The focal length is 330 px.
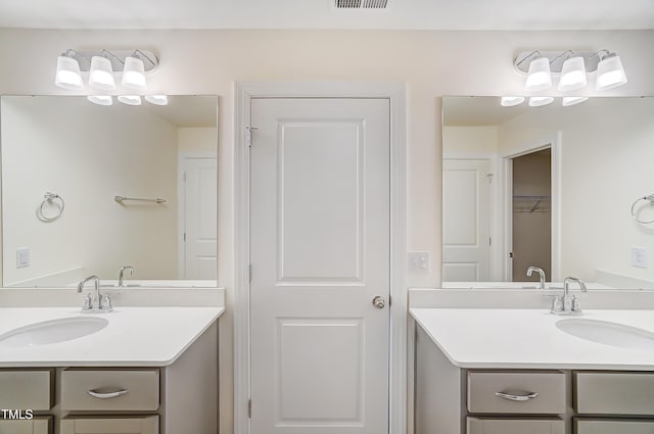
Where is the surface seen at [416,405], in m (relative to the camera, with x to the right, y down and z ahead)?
(0.48, 1.02, 1.80)

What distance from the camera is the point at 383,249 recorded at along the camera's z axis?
182cm

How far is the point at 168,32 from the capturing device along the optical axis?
1.81 metres

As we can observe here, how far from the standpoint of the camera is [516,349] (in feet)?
4.16

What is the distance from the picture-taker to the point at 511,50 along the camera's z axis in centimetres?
180

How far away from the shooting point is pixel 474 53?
5.93ft

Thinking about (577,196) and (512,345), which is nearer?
(512,345)

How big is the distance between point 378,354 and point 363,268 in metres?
0.48

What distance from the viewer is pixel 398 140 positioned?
5.90ft

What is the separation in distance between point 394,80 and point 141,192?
151 centimetres

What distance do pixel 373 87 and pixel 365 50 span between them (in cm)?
21

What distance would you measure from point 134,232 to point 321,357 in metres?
1.22

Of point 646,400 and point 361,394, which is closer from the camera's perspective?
point 646,400

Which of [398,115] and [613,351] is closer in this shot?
[613,351]

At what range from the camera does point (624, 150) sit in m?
1.79

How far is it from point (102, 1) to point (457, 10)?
1715 mm

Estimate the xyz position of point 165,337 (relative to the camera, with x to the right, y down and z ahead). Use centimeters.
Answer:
(-67, 50, 138)

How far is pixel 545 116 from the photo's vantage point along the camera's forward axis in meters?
1.79

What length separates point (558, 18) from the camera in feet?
5.61

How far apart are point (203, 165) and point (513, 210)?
1.69 meters

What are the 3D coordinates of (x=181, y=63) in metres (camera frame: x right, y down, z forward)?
(-0.79, -0.83, 1.82)
